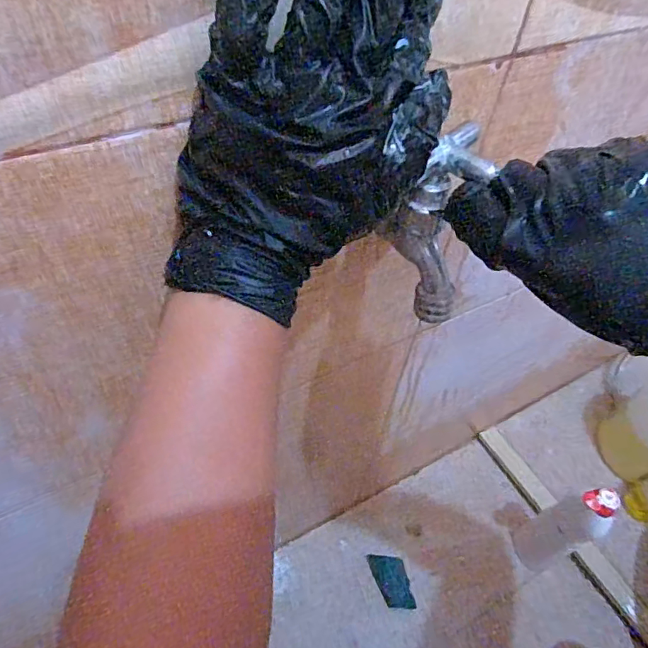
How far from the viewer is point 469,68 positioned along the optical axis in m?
0.27

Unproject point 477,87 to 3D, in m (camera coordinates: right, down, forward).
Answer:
(0.087, -0.134, 0.283)

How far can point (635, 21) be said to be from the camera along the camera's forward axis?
12.07 inches

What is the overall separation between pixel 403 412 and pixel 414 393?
0.04 meters

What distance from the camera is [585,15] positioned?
0.926 feet

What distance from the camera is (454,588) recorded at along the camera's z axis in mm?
731

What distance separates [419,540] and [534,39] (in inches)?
28.02

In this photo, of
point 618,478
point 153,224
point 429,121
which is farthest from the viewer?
point 618,478

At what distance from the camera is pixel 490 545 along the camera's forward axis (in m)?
0.77

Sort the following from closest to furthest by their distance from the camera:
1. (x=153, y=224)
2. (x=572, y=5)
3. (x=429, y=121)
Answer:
(x=429, y=121) → (x=153, y=224) → (x=572, y=5)

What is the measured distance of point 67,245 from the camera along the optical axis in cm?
22.5

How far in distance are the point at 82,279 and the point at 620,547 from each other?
87.7 centimetres

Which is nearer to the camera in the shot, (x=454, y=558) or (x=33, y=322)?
(x=33, y=322)

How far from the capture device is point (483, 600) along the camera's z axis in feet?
2.37

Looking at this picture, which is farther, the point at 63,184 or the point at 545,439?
the point at 545,439

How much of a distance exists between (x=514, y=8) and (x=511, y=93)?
52 millimetres

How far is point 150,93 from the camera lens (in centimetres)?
19.7

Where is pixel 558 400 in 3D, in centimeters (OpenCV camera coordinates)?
(44.7, 14.7, 91.7)

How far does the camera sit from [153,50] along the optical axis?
0.19 meters

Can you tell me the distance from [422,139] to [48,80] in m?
0.14

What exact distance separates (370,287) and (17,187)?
23.4 centimetres

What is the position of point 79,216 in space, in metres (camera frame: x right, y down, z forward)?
(-0.107, -0.047, 0.218)
